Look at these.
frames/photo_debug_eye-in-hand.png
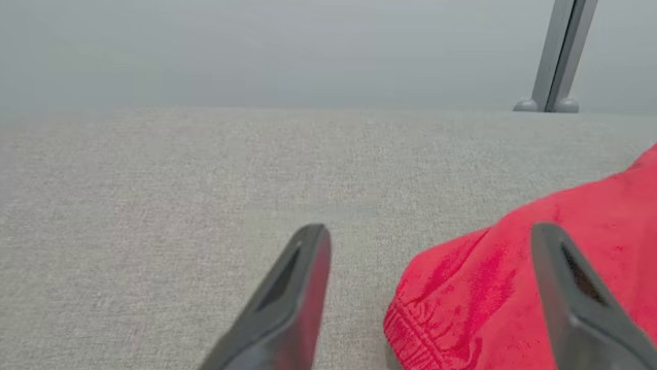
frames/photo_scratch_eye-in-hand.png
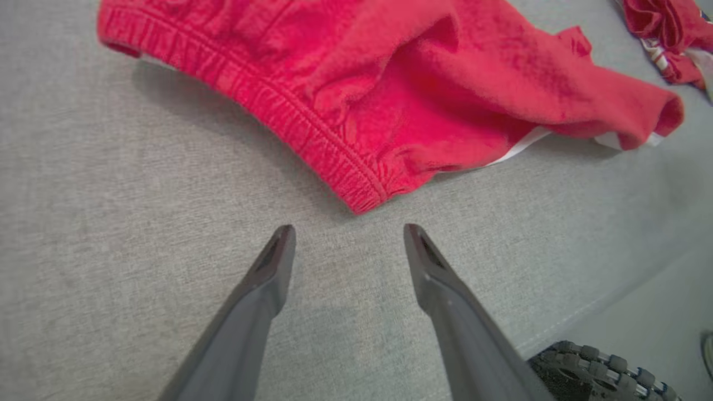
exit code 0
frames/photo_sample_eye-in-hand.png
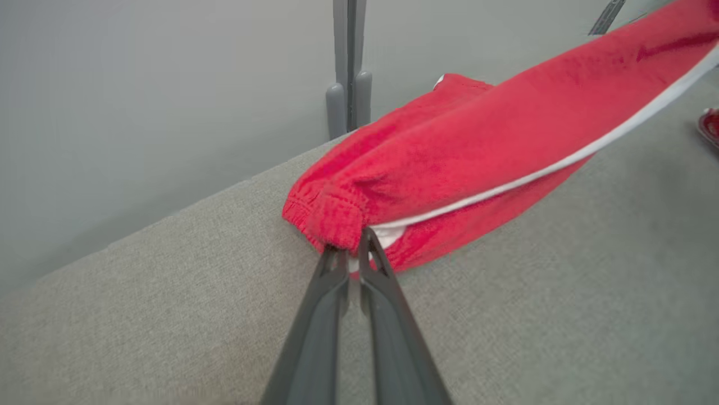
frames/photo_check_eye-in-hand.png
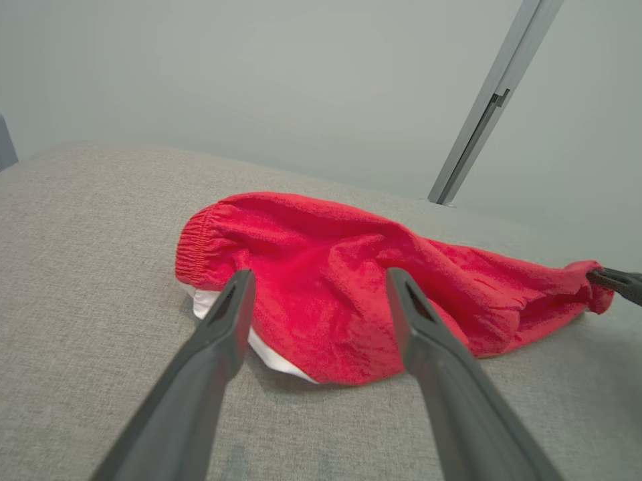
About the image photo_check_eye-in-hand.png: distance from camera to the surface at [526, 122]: 66.7 cm
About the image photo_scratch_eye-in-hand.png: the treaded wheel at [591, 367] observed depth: 34.1 cm
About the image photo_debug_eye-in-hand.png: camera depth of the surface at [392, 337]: 22.5 cm
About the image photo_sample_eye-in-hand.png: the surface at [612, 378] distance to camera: 17.9 cm
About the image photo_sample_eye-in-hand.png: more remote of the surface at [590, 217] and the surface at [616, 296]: the surface at [590, 217]
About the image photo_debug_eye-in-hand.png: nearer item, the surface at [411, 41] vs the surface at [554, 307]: the surface at [554, 307]
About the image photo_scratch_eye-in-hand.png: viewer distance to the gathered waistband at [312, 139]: 11.5 cm
